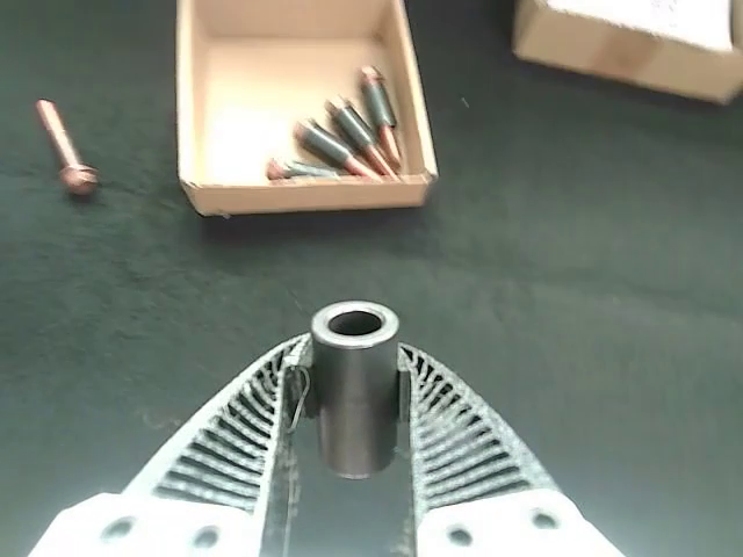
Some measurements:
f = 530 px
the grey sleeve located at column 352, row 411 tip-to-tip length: 1.7 inches
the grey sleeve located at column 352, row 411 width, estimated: 0.8 inches
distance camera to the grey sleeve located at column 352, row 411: 4.7 inches
